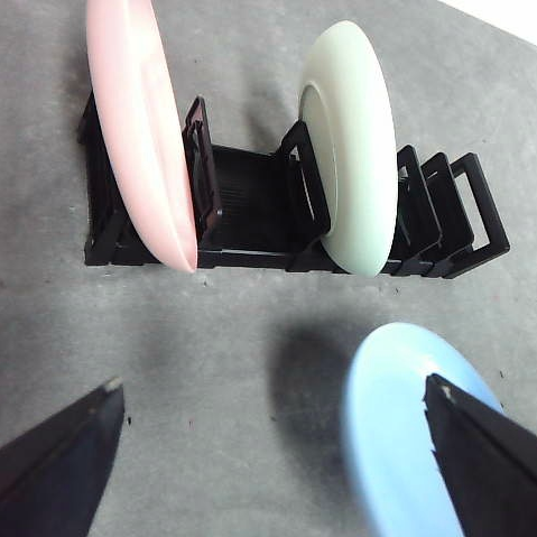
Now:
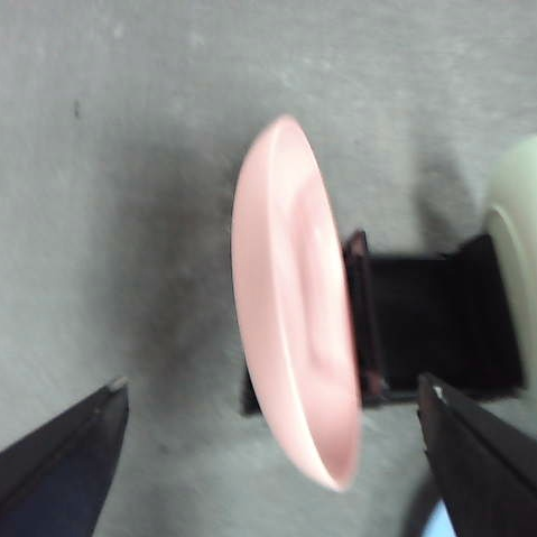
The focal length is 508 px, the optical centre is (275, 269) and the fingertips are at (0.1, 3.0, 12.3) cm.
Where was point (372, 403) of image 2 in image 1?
[208, 257]
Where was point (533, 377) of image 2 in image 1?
[333, 211]
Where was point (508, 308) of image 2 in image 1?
[317, 173]
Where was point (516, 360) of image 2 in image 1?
[322, 210]
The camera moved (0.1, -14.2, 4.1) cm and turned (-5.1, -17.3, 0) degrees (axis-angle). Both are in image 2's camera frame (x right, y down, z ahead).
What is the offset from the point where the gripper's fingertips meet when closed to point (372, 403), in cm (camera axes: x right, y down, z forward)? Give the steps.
Same point in image 1: (208, 257)
Lens distortion: small
Without the rotation = (208, 257) rotated by (5.1, 17.3, 0) degrees = (363, 211)
Shift in y = 211 - 403 = -192 px
Pixels from centre = 211 - 269 = -58 px
Depth = (focal length * move down - pixels from centre * move ahead) / shift = (508 * (-14.2) - (-58) * 4.1) / (-192) = (-7213.6 - (-237.8)) / (-192) = -6975.8 / (-192) = 36.3 cm
Right of the camera = (x - centre x) * depth / focal length = (372 - 275) * 36.3 / 508 = 6.9 cm
Down from the camera = (y - centre y) * depth / focal length = (403 - 269) * 36.3 / 508 = 9.6 cm
Offset = (right, down, depth) - fingertips = (6.9, 9.6, 36.3) - (0.1, 3.0, 12.3) = (6.8, 6.6, 24.0) cm
Would the fingertips close on that exact spot? no
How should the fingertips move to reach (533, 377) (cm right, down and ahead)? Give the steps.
Same point in image 1: (333, 211)
Lens distortion: small
Without the rotation = (333, 211) rotated by (5.1, 17.3, 0) degrees = (502, 157)
Shift in y = 157 - 377 = -220 px
Pixels from centre = 157 - 269 = -112 px
Depth = (focal length * move down - pixels from centre * move ahead) / shift = (508 * (-14.2) - (-112) * 4.1) / (-220) = (-7213.6 - (-459.2)) / (-220) = -6754.4 / (-220) = 30.7 cm
Right of the camera ~ 15.4 cm
Down from the camera ~ 6.5 cm
Offset = (right, down, depth) - fingertips = (15.4, 6.5, 30.7) - (0.1, 3.0, 12.3) = (15.3, 3.5, 18.4) cm
Would the fingertips close on that exact spot? no
